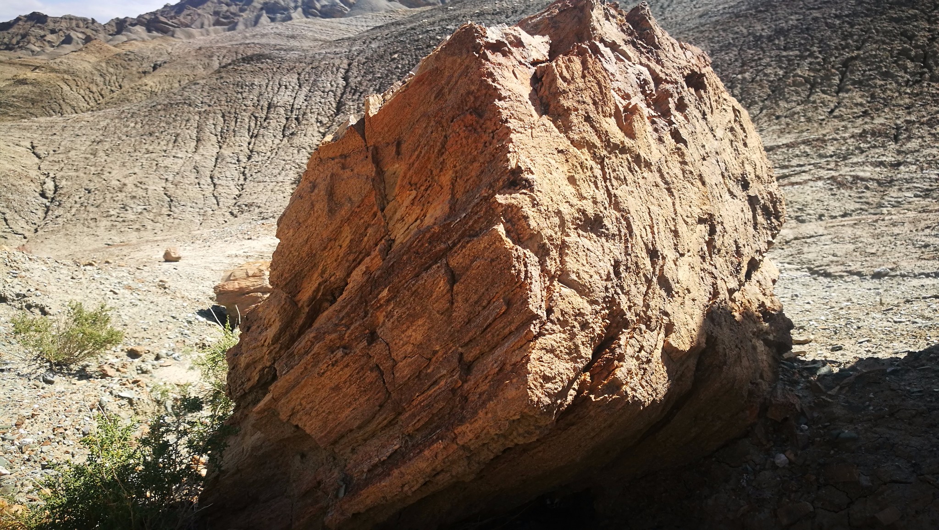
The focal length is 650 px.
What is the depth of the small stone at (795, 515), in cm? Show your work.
Edges: (778, 519), (810, 503)
Real span ≈ 24.6 cm
Span in pixels = √((810 - 778)² + (519 - 503)²) = 36 px
Distance from the camera = focal length × real span / span in pixels = 650 × 24.6 / 36 = 444.2 cm
